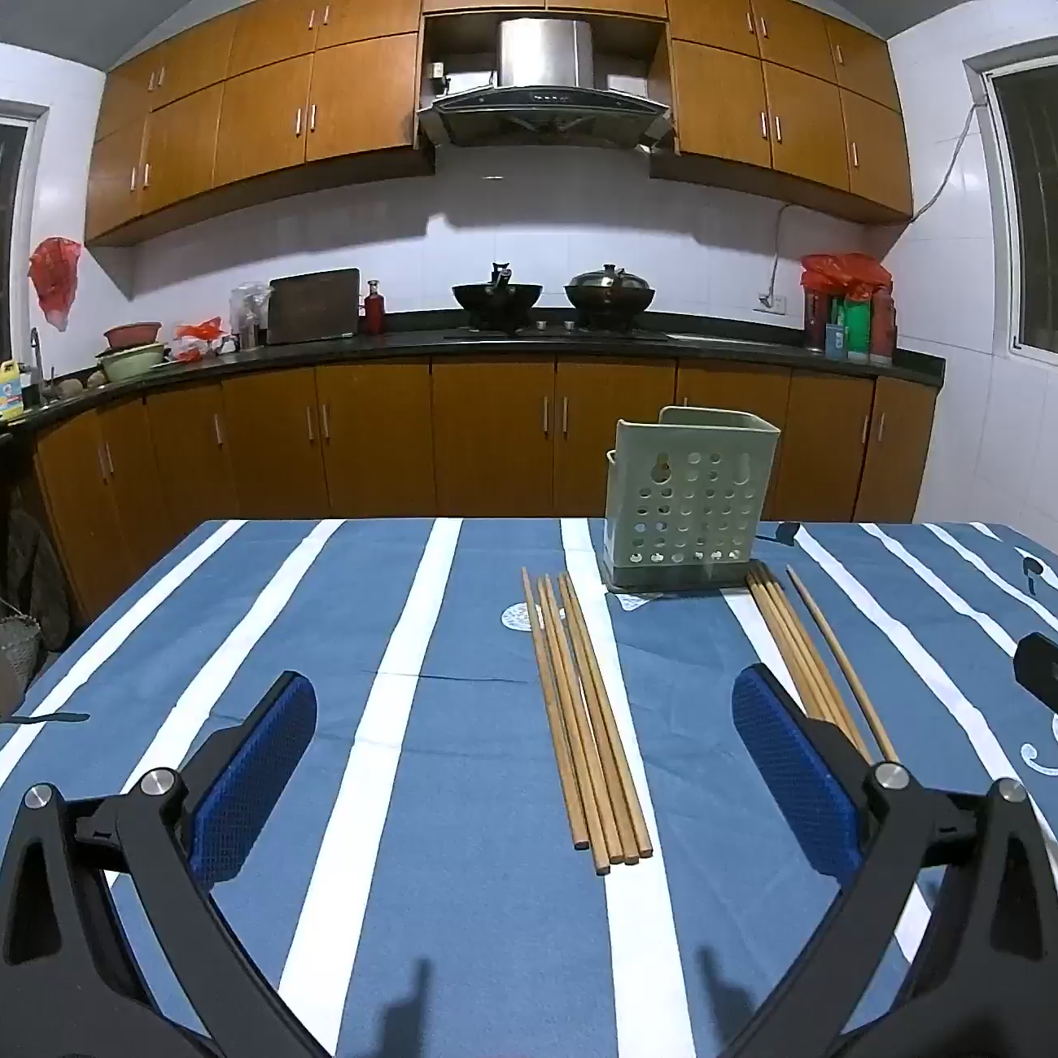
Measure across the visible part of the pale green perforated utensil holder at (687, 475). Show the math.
Actual size ≈ 15.7 cm
Edge pixels: (686, 589), (695, 408)
Size in pixels = √((695 − 686)² + (589 − 408)²) = 181 px
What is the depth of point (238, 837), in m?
0.065
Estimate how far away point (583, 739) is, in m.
0.262
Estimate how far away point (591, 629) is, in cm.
36.4
